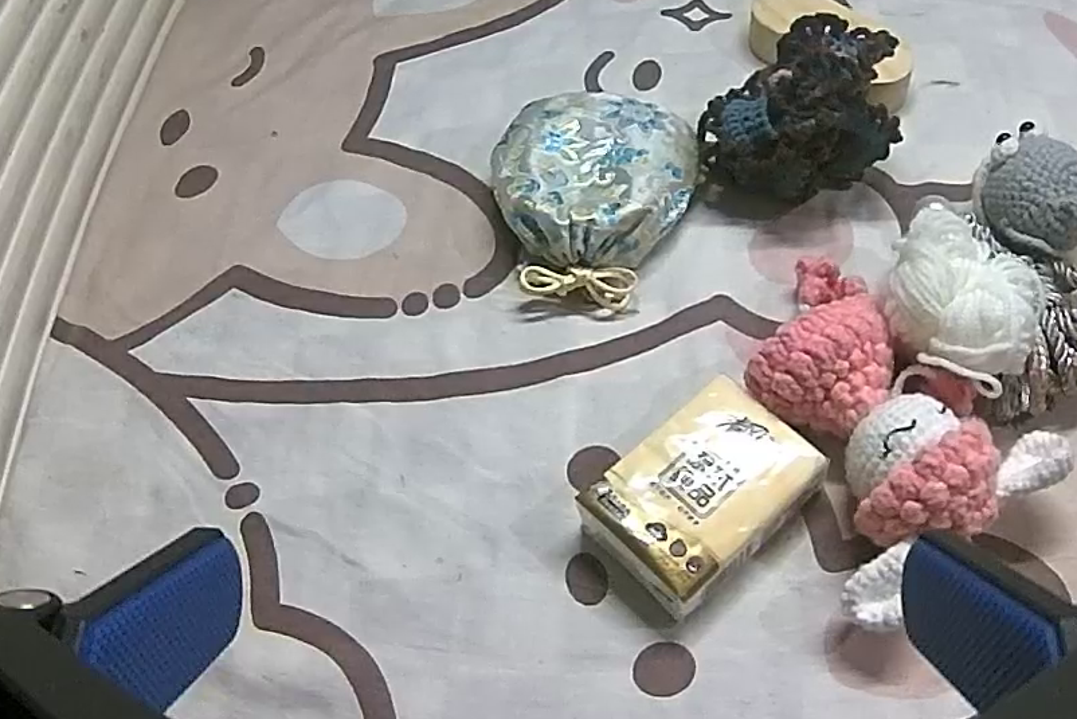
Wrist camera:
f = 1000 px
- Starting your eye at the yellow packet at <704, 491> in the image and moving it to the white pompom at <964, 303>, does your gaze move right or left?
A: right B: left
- A
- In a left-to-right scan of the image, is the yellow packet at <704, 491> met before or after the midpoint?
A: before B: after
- B
